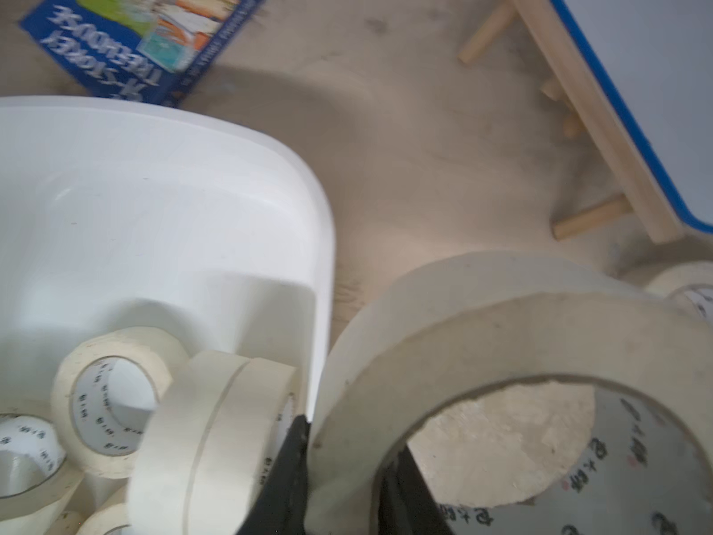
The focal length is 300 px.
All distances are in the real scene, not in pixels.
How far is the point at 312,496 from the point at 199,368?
0.173m

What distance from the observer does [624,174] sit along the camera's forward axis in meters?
0.210

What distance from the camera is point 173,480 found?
173 millimetres

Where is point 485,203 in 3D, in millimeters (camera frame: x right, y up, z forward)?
(123, 57, 295)

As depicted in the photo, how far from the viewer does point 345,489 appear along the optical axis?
0.068 metres

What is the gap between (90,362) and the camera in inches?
9.96

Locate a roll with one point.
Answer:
(523, 334)

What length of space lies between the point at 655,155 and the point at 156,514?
378 millimetres

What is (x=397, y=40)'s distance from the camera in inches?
11.72

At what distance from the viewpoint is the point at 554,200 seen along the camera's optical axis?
0.966 feet

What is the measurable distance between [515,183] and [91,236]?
1.386 feet

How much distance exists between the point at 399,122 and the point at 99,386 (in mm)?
376

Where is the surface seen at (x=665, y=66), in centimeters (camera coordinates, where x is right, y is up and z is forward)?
(18.6, 11.4, 18.8)

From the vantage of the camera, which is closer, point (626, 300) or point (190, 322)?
point (626, 300)

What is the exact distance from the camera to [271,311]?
290 mm

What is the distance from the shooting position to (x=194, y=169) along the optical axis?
28.5cm

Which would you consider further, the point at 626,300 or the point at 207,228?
the point at 207,228

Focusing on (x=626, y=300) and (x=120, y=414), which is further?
(x=120, y=414)
